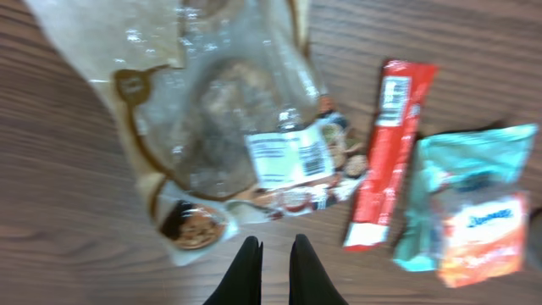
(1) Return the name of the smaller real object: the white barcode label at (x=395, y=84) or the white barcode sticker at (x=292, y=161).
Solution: The white barcode label
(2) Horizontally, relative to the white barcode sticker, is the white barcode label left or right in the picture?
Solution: Right
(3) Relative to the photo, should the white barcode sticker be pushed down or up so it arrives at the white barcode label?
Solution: Up
